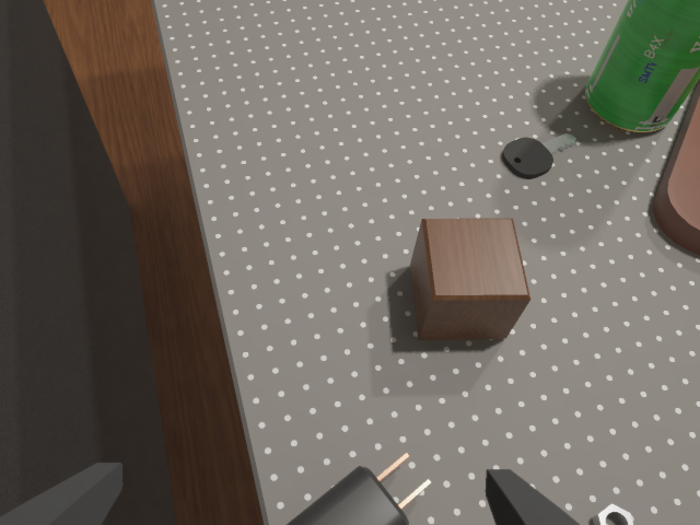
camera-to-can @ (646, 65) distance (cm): 31.8
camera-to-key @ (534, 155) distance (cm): 34.0
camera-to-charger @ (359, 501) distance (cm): 22.3
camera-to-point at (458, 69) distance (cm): 38.0
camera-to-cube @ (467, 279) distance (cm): 25.1
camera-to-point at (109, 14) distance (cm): 178.2
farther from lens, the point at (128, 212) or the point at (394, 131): point at (128, 212)
